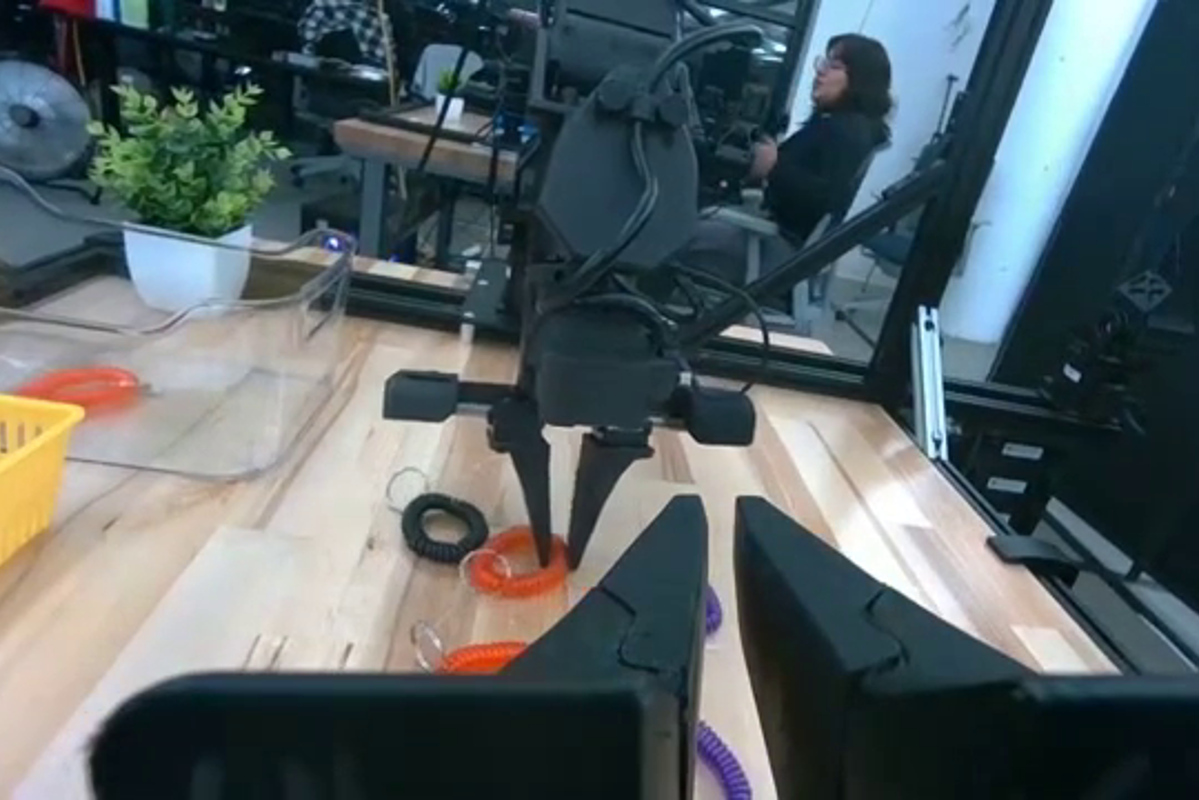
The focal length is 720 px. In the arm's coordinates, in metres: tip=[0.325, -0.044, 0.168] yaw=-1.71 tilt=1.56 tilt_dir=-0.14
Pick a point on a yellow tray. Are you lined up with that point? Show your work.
Yellow tray: pixel (3, 432)
Spot straight below the gripper: below the image
Offset right in the image: about -0.283 m
Offset up in the image: about 0.192 m
Image right, in the arm's axes = (cos(yaw), sin(yaw)) = (cos(-1.71), sin(-1.71)) = (-0.139, -0.990)
Image up, in the arm's axes = (-sin(yaw), cos(yaw)) = (0.990, -0.139)
Move = offset right * image right + offset up * image up = -0.283 * (-0.139, -0.990) + 0.192 * (0.990, -0.139) = (0.229, 0.253) m
Goal = tip + move = (0.325, -0.044) + (0.229, 0.253) = (0.554, 0.209) m
Distance to move = sqrt(0.229^2 + 0.253^2) = 0.341 m
Lined up (within 0.02 m)? 0.341 >= 0.02, so no
